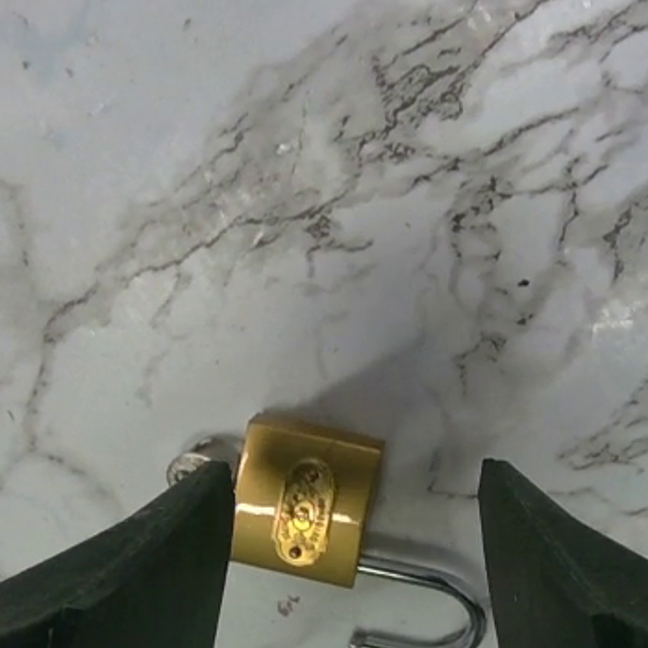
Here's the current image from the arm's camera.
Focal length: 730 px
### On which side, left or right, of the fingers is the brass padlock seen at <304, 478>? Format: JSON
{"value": "left"}

